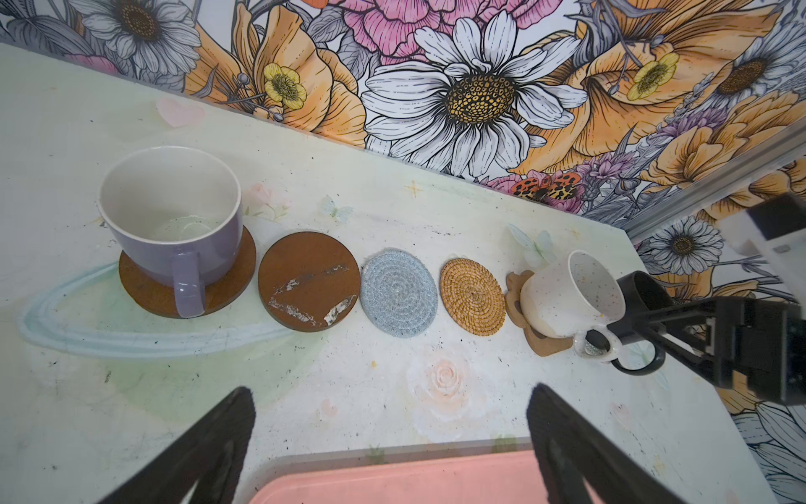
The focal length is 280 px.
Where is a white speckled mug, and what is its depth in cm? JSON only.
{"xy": [572, 298], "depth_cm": 33.7}
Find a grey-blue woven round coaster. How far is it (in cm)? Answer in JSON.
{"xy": [399, 287], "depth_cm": 35.2}
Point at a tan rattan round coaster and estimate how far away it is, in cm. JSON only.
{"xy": [471, 292], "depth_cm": 39.5}
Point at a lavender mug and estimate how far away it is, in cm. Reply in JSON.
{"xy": [169, 196], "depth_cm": 25.4}
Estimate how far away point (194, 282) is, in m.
0.199
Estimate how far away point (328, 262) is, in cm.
32.6
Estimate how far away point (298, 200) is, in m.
0.367
